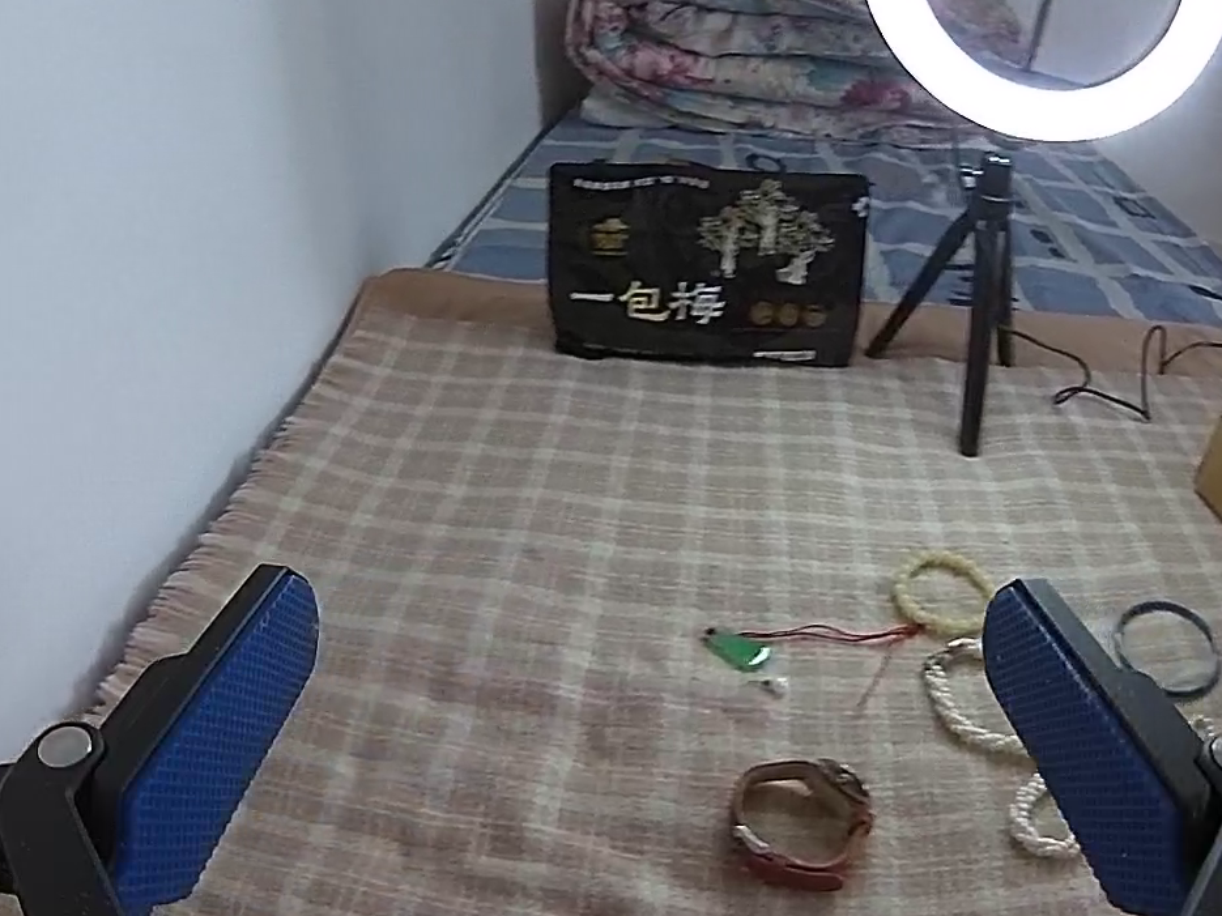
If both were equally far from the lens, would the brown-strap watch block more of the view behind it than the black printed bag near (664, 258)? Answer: no
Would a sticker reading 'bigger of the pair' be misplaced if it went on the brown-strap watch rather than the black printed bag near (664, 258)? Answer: yes
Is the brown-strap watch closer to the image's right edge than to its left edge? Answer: yes
